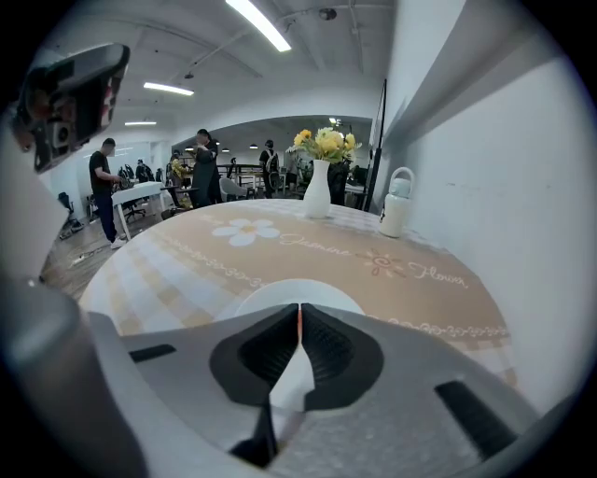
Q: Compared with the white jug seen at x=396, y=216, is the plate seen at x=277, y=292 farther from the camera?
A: No.
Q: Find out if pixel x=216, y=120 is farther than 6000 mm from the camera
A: No.
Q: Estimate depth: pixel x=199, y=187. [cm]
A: 140
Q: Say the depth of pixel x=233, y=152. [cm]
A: 464
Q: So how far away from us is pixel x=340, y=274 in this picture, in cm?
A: 24
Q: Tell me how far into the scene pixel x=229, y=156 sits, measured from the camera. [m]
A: 4.77
